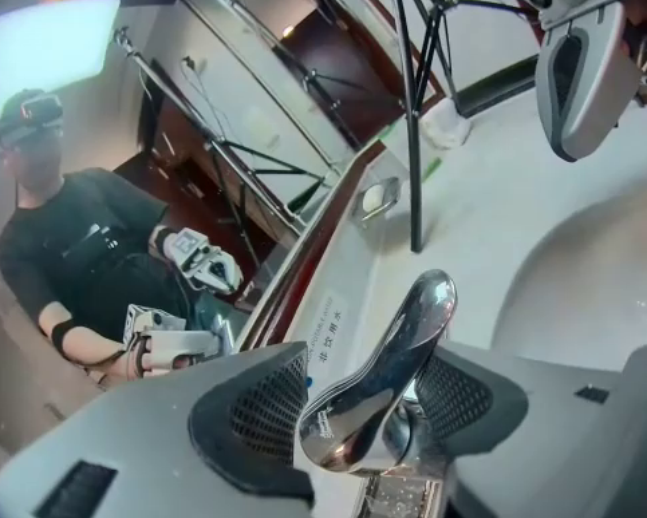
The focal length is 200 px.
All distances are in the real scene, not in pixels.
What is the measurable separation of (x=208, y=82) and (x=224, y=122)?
0.209 metres

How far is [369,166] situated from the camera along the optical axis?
421 mm

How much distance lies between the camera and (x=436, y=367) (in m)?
0.085

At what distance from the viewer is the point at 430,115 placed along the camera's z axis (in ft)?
1.316

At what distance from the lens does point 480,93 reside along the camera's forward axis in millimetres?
377

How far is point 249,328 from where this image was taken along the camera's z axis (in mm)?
185

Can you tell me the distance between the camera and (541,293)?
0.122 m

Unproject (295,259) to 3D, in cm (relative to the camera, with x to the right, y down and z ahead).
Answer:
(-3.3, 0.0, 24.2)

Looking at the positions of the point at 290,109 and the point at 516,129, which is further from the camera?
the point at 290,109

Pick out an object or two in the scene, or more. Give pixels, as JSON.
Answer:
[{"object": "polished lever", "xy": [383, 362]}]

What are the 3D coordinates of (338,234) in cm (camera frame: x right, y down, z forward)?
(2.1, -3.5, 29.1)

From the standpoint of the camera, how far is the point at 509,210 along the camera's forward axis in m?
0.193

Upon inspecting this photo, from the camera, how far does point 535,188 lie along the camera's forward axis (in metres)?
0.174

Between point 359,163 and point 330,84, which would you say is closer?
point 359,163

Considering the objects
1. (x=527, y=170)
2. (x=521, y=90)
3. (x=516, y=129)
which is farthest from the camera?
(x=521, y=90)

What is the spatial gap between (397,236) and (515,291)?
0.735 feet

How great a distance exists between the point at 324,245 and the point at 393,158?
0.297 metres

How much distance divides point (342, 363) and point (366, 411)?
13.9 cm
